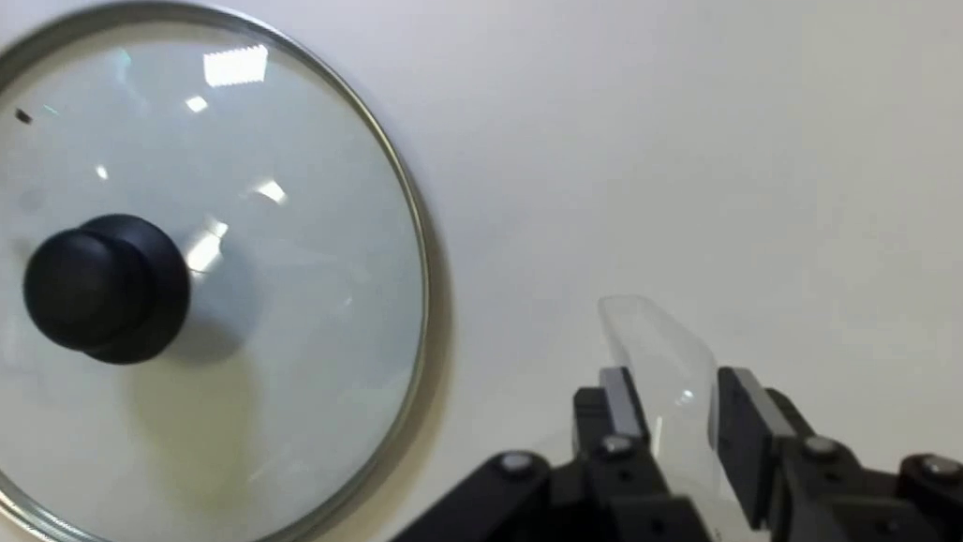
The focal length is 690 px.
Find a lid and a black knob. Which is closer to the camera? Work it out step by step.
Lid: at (174, 220), depth ≈ 30.6 cm
Black knob: at (108, 274), depth ≈ 25.0 cm
Comparison: 25.0 < 30.6
Closer to the camera: black knob
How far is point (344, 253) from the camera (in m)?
0.301
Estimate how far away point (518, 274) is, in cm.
29.5
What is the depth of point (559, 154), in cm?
29.0
